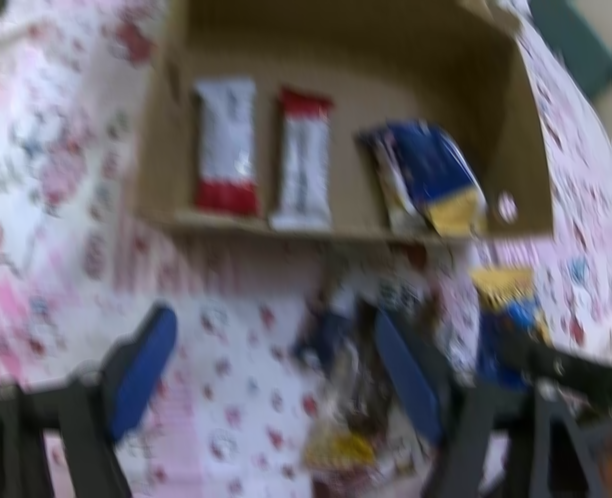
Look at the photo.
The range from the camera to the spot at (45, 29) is 17.9 centimeters.
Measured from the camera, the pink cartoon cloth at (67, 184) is 17.0 centimeters away.
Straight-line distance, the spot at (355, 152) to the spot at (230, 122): 10.1 centimeters.
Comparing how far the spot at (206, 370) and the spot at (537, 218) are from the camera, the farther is the spot at (537, 218).
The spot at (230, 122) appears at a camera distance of 19.6 centimeters.
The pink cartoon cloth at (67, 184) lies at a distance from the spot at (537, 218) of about 35.7 centimeters.
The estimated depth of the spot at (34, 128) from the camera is 16.7 centimeters.
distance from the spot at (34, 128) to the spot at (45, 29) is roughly 13.8 centimeters
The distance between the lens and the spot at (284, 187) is 21.1 centimeters.
